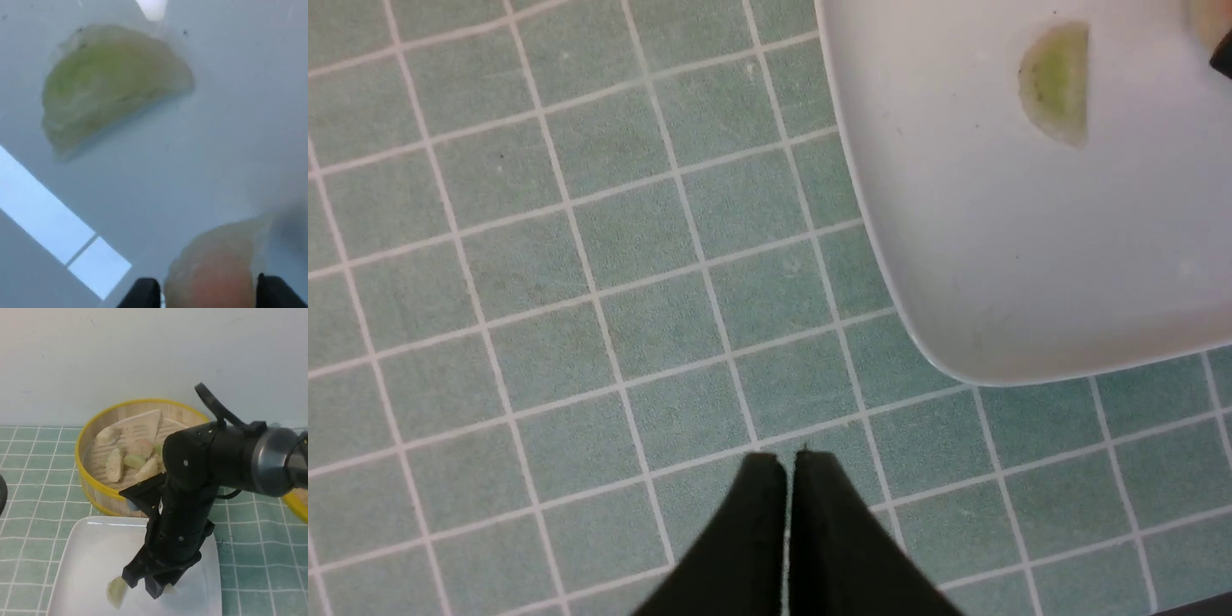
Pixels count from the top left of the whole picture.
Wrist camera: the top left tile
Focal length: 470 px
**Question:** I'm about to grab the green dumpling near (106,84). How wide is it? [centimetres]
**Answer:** The green dumpling near (106,84) measures 3.1 centimetres across.

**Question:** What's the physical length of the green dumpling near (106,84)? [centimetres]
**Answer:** The length of the green dumpling near (106,84) is about 4.5 centimetres.

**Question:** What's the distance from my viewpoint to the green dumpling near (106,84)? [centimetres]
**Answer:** From where the picture was taken, the green dumpling near (106,84) is about 14.3 centimetres away.

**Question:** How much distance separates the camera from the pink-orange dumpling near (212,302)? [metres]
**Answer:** The distance between the lens and the pink-orange dumpling near (212,302) is 0.115 metres.

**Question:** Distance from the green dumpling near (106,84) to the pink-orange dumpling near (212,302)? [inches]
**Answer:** The segment joining the pink-orange dumpling near (212,302) and the green dumpling near (106,84) has a length of 2.8 inches.

